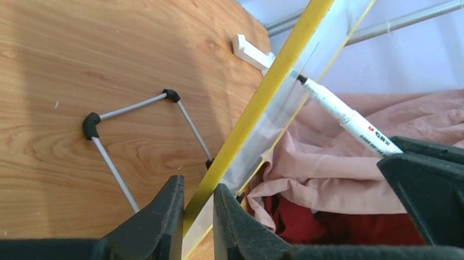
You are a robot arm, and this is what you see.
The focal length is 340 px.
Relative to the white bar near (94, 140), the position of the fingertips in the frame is lower.
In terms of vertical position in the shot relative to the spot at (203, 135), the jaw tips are further down.
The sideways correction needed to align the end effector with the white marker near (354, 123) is 7.6 centimetres to the right.
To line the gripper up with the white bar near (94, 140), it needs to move 9.0 centimetres to the left.
